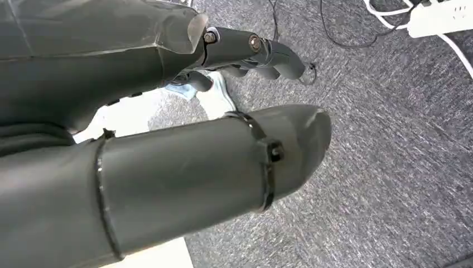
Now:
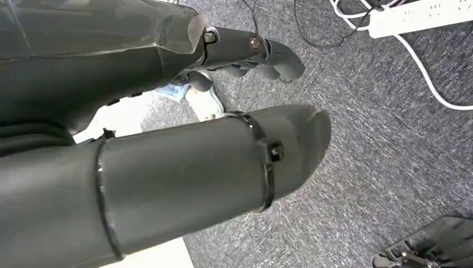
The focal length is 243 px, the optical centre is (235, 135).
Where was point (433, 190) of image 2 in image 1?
out of view
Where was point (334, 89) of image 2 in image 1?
[362, 93]
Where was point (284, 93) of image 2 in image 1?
[303, 96]
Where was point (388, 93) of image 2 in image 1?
[427, 100]
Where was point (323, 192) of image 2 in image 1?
[344, 206]
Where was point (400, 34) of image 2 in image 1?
[445, 34]
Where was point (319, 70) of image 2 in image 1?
[345, 72]
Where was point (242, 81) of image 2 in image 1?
[258, 81]
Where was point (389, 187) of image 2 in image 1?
[424, 206]
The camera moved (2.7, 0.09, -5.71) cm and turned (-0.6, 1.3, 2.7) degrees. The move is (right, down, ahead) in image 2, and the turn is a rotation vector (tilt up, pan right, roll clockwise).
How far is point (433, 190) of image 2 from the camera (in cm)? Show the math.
Match in image 1: out of view, so can't triangulate
Depth by eye ≈ 50.8 cm
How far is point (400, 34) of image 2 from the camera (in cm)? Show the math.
Match in image 1: (445, 34)
Lens distortion: small
Without the rotation = (445, 34) rotated by (0.6, -1.3, -2.7) degrees = (432, 23)
Parallax in x = 432 - 400 = 32 px
Pixels from centre = 432 - 235 = 197 px
Depth = (focal length * move right - pixels from centre * move ahead) / parallax = (243 * 2.7 - 197 * (-5.71)) / 32 = (656.1 - (-1124.87)) / 32 = 1780.97 / 32 = 55.7 cm
